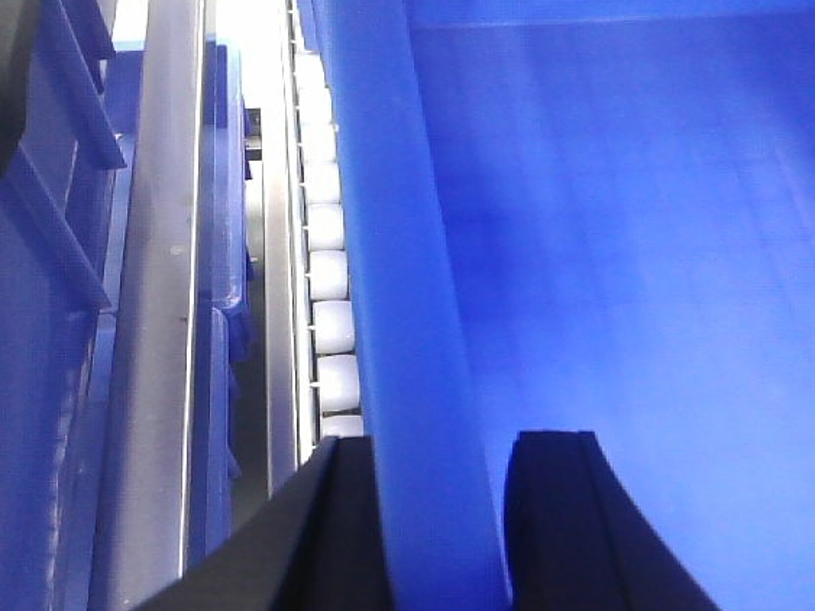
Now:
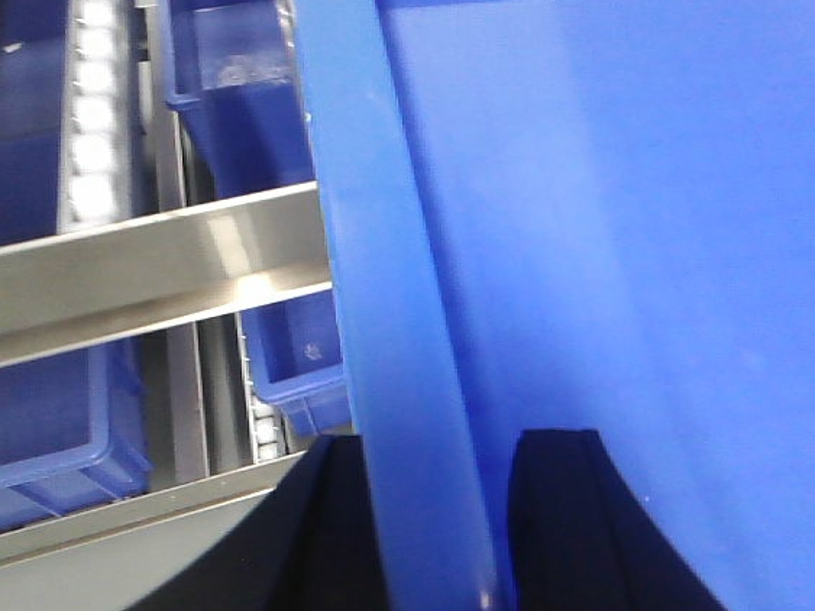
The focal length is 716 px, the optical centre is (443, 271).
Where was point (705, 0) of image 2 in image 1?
[673, 19]
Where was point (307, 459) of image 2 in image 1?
on the gripper
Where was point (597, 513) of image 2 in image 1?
on the gripper
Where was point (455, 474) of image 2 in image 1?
moved
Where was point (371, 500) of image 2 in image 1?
on the gripper
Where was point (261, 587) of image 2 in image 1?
on the gripper
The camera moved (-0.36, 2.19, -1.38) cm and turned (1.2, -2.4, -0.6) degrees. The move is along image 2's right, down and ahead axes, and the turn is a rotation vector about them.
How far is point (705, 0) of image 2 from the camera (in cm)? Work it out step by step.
Match in image 1: (673, 19)
Lens distortion: small
With the camera's turn undone = (673, 19) rotated by (-1.2, 2.4, 0.6) degrees = (707, 35)
Parallax in y = 35 - 0 = 35 px
Pixels from centre = 35 - 271 = -236 px
Depth = (focal length * move down - pixels from centre * move ahead) / parallax = (716 * 2.19 - (-236) * (-1.38)) / 35 = (1568.04 - 325.68) / 35 = 1242.36 / 35 = 35.5 cm
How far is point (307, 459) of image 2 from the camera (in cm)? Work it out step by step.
Match in image 1: it moves with the camera, so can't triangulate
Depth by eye ≈ 10.4 cm
